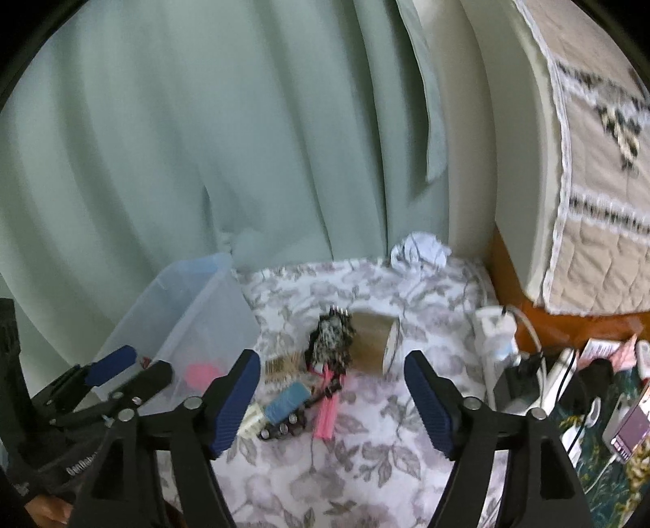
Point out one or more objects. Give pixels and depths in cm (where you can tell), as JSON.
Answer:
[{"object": "quilt", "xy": [589, 183]}, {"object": "white power strip", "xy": [493, 329], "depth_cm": 24.0}, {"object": "green curtain", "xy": [203, 142], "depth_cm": 35.9}, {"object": "blue tube", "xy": [286, 400], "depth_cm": 27.7}, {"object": "phone", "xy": [627, 427]}, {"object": "brown cardboard roll", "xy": [373, 339], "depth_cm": 28.1}]

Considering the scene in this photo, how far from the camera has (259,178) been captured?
41.8cm

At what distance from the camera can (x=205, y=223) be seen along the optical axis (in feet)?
1.766

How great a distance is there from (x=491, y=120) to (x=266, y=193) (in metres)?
0.417

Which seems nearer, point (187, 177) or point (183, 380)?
point (183, 380)

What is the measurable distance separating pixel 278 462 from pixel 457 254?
0.486 meters

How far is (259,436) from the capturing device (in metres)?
0.269

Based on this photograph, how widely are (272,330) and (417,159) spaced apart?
390 millimetres

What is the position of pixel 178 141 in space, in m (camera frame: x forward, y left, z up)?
(0.391, 0.325, 0.308)

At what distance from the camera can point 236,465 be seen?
26.0cm

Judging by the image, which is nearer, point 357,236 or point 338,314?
point 338,314

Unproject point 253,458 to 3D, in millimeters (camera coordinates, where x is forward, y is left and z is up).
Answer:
(267, 104, -235)

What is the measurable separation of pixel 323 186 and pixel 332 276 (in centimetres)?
19.5

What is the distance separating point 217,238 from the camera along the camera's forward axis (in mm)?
588

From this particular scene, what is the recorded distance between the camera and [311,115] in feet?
0.981

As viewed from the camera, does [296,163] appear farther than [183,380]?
Yes

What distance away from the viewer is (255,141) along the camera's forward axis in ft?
1.219

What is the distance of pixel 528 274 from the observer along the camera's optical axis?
237 millimetres
